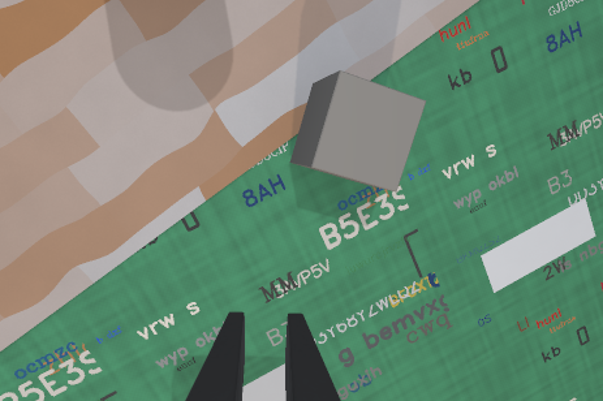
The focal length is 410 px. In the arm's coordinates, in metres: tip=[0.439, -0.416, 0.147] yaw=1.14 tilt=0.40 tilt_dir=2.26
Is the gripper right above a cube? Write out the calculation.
Cube: pixel (357, 130)
Where the gripper would land: (225, 228)
Error right in the image ≈ 0.055 m
Error up in the image ≈ 0.054 m
Image right, in the arm's axes = (cos(yaw), sin(yaw)) = (cos(1.14), sin(1.14)) = (0.418, 0.909)
Image up, in the arm's axes = (-sin(yaw), cos(yaw)) = (-0.909, 0.418)
Move = error right * image right + error up * image up = 0.055 * (0.418, 0.909) + 0.054 * (-0.909, 0.418) = (-0.026, 0.073) m
Goal = tip + move = (0.439, -0.416) + (-0.026, 0.073) = (0.413, -0.343) m
Length of the move = sqrt((-0.026)^2 + 0.073^2) = 0.077 m
Lined up (within 0.02 m)? 0.077 >= 0.02, so no
